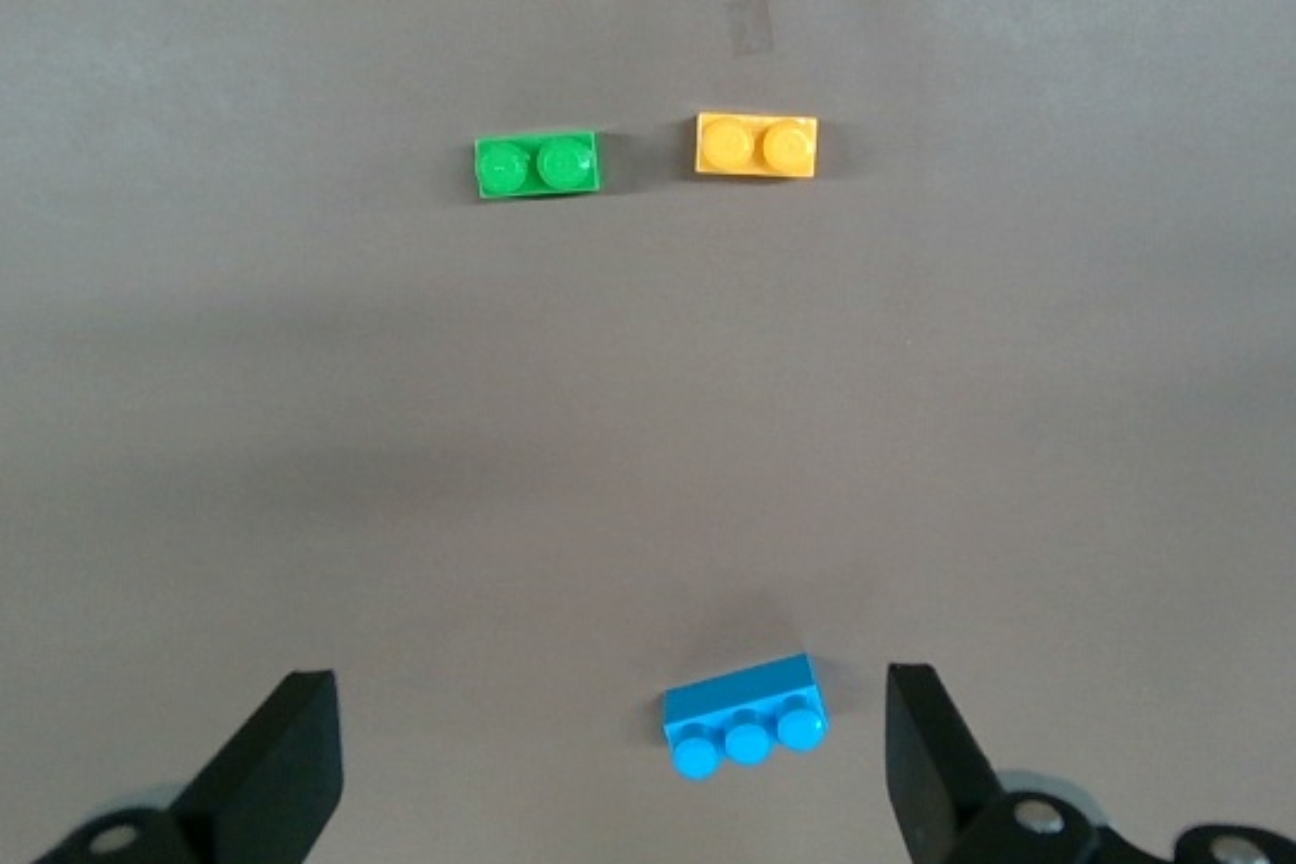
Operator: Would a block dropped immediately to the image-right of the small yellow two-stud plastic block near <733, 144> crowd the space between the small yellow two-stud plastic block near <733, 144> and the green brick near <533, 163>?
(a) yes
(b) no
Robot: b
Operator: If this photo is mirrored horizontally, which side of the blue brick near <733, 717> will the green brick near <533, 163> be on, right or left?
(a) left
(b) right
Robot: b
